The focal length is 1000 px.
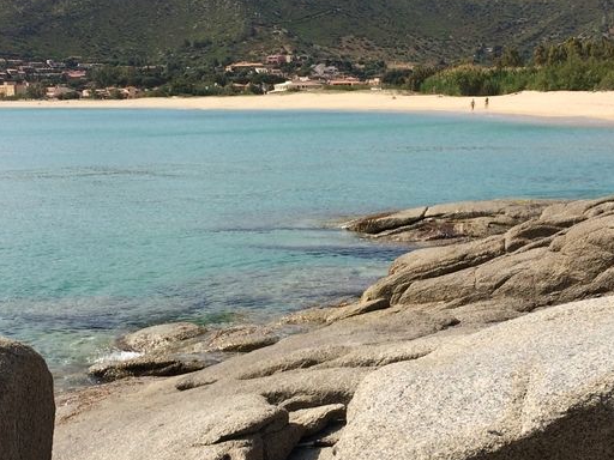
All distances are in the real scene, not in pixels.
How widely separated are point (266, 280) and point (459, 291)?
263 inches

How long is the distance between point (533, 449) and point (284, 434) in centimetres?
362

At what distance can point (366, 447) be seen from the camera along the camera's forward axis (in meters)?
4.53

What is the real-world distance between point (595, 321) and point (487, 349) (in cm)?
58

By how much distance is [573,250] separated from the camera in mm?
15041

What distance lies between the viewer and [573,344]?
486cm

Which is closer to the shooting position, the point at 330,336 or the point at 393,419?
the point at 393,419

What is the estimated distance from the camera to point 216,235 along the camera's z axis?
2867 cm

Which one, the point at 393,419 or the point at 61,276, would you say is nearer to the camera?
the point at 393,419

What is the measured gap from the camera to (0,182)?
4781cm

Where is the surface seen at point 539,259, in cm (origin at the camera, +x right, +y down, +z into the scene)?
(357, 46, 1558)

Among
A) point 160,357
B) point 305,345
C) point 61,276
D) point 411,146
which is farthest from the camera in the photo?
point 411,146

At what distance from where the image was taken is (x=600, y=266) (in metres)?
14.5

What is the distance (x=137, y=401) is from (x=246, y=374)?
1.41 metres

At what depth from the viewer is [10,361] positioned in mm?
4813

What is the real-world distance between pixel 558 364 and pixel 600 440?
17.1 inches

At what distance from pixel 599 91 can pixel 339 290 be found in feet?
212

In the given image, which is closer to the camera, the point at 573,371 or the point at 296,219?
the point at 573,371

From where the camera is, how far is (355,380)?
9057mm

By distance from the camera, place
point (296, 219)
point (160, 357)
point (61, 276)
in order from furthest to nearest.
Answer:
point (296, 219) > point (61, 276) > point (160, 357)

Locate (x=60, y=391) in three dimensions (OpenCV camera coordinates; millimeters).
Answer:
(-3633, 2377, 14540)

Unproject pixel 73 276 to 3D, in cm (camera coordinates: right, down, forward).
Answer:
(-560, 111, 2382)

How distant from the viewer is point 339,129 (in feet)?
247
